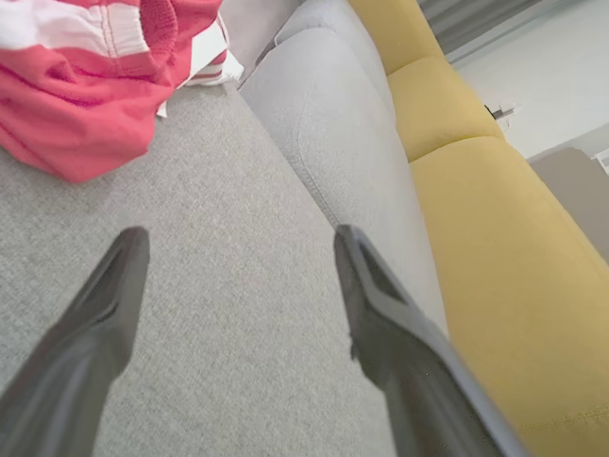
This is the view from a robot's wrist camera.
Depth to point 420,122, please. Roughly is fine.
About 199 cm.
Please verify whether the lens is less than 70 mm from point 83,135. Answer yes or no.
No.
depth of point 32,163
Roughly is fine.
Roughly 16 cm from the viewpoint.
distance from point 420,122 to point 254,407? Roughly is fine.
Close to 190 cm.
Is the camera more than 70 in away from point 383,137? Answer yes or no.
No.
